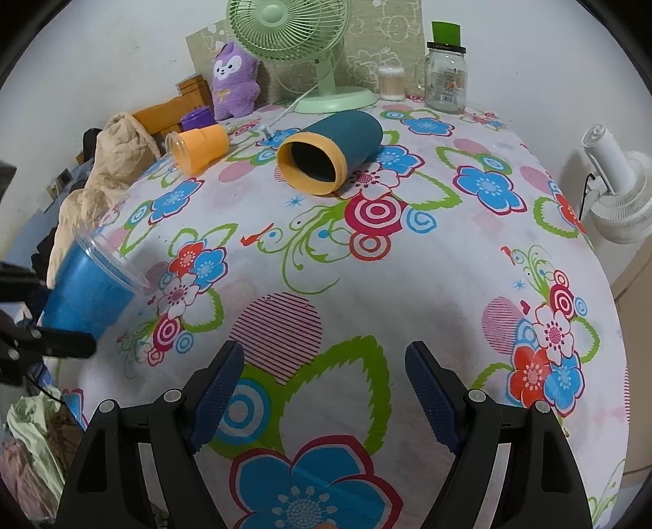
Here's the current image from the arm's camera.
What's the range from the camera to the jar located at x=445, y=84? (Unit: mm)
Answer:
That's 299mm.
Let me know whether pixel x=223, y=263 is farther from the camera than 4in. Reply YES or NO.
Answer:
YES
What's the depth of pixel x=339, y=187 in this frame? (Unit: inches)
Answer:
I'd estimate 8.7in.
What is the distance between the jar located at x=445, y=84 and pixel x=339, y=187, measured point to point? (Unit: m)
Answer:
Just about 0.332m.
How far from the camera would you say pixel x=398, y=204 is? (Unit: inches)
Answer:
I'd say 7.7in.
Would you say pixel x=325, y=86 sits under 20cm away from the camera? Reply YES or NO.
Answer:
NO
